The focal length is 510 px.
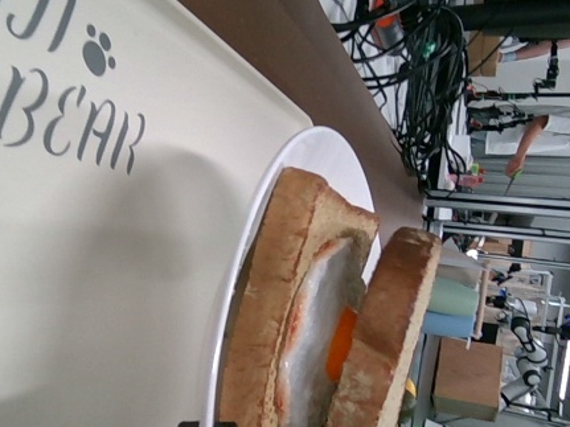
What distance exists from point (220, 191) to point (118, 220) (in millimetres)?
98

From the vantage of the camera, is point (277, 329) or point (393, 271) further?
point (393, 271)

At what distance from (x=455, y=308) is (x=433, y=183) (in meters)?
0.496

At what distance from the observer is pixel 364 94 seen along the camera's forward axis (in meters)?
0.651

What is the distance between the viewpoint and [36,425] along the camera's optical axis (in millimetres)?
191

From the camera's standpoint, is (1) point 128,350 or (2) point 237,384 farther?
(1) point 128,350

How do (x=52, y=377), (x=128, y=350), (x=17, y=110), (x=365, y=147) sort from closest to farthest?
(x=17, y=110)
(x=52, y=377)
(x=128, y=350)
(x=365, y=147)

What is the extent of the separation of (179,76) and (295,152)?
9.9 centimetres

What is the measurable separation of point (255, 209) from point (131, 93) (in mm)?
101

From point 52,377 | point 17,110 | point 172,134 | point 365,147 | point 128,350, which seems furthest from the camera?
point 365,147

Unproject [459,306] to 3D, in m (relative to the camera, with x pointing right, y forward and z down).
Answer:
(0.361, 1.086, 0.194)

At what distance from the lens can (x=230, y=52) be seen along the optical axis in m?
0.307

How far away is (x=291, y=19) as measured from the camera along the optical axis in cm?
40.8

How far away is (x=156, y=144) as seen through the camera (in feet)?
0.833

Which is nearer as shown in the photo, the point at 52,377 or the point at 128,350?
the point at 52,377

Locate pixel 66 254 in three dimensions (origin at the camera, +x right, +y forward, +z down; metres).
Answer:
(-0.090, 0.203, 0.017)

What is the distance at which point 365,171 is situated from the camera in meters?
0.695

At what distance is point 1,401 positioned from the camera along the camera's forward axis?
0.576 ft

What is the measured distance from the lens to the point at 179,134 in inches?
10.71

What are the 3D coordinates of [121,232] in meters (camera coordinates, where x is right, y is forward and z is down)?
(-0.076, 0.233, 0.009)

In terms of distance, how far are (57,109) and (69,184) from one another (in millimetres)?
29

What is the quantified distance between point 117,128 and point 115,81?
2.0 cm

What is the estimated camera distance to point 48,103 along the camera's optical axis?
0.620 feet
